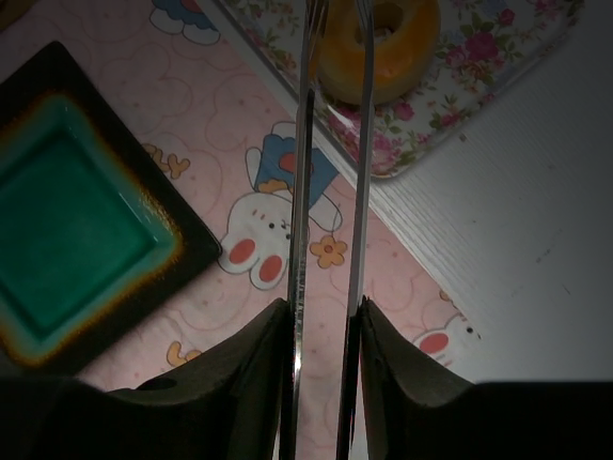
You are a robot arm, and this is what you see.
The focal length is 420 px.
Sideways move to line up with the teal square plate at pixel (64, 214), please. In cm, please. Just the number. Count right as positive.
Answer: -21
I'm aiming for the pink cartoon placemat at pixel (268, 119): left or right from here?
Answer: left
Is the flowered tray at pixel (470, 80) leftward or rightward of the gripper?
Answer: right
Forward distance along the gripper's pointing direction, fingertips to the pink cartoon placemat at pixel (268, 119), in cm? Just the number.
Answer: 21
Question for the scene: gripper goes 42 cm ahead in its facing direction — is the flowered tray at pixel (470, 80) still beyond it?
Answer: No
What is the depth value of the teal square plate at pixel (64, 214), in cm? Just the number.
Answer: 32
